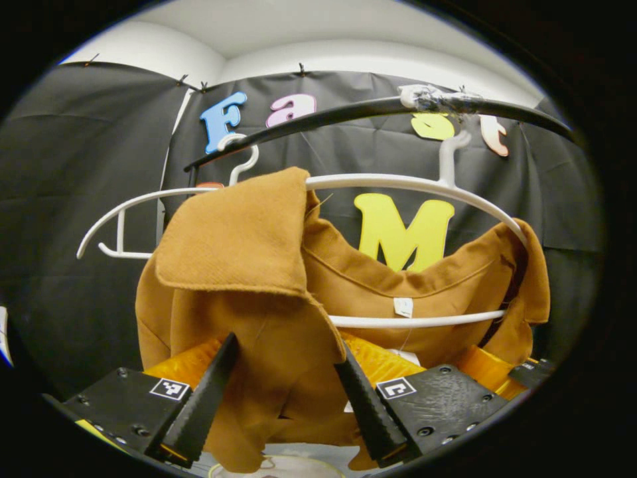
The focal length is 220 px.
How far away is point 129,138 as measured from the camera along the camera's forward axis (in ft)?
1.710

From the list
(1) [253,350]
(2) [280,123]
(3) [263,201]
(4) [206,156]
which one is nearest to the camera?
(3) [263,201]

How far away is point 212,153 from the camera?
26.9cm

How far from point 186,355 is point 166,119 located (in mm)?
1121

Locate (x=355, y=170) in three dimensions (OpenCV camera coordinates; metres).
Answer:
(0.127, -0.253, 0.663)

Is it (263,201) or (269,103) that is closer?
(263,201)

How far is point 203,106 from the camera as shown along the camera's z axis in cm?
76.1

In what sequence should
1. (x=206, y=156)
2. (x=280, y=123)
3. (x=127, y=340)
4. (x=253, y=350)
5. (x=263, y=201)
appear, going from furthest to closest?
1. (x=127, y=340)
2. (x=206, y=156)
3. (x=280, y=123)
4. (x=253, y=350)
5. (x=263, y=201)

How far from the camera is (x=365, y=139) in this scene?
0.657 meters

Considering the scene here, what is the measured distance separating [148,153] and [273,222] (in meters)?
0.978

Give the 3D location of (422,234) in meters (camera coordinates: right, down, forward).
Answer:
(0.317, -0.016, 0.599)

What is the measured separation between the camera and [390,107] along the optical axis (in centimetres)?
12.0

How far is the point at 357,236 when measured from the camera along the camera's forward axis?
0.646 metres

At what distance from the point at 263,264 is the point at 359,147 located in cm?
71.8

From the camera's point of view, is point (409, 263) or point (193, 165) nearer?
point (193, 165)

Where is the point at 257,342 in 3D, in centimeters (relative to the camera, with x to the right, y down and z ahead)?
(-3.4, 6.9, 10.9)

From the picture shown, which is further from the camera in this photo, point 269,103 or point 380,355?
point 269,103

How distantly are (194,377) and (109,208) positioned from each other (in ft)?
2.865

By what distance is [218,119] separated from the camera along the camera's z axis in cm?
73.3

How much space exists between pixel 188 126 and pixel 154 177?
0.336 meters

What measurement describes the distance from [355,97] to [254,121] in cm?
42.2

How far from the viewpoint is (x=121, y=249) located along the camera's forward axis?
15.4 cm

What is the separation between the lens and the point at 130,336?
0.541 meters
